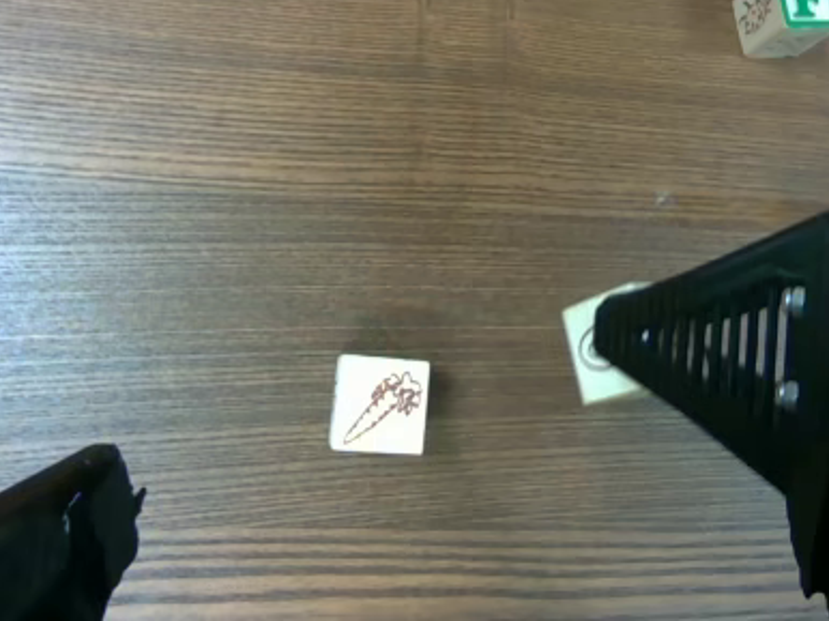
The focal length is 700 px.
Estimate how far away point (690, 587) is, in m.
0.26
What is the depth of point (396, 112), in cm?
27.5
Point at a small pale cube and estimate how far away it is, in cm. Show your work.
Position in the image: (379, 383)
Edges: (376, 451), (384, 357)
Size in the image = √((384 - 376)² + (451 - 357)²) = 94 px
Actual size ≈ 2.9 cm
Distance from the camera = focal length · actual size / size in the image = 700 · 2.9 / 94 = 21.6 cm
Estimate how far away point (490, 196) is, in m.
0.28
